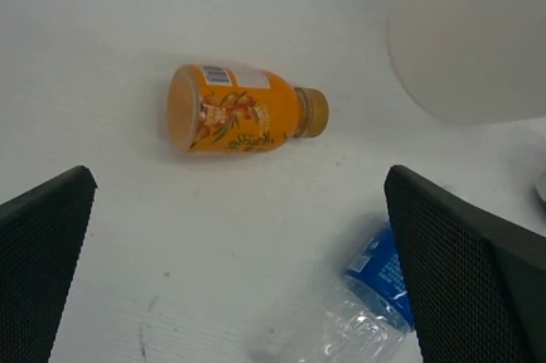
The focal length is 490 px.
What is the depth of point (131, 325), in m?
0.35
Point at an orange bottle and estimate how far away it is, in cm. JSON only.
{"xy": [231, 110], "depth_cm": 32.3}
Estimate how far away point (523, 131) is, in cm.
47.7
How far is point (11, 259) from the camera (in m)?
0.10
